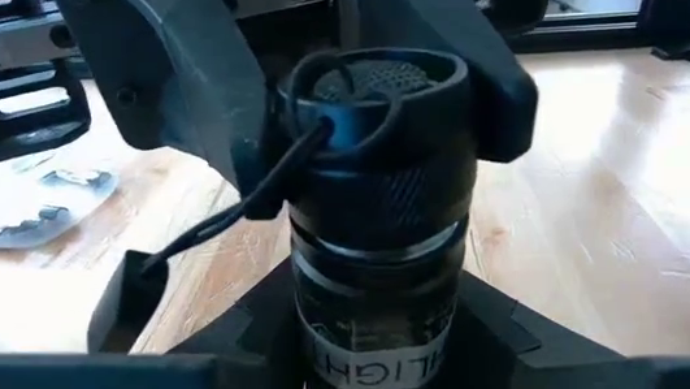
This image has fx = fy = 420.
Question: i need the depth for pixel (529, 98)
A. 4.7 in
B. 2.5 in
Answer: B

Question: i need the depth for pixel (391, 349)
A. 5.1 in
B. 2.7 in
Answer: B

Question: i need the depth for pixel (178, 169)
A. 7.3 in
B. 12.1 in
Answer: B

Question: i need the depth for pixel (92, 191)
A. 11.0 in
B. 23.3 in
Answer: A

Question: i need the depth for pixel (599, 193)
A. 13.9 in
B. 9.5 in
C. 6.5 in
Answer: B

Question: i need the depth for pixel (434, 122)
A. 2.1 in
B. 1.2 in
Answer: A

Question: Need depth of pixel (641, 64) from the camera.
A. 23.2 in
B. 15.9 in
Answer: B

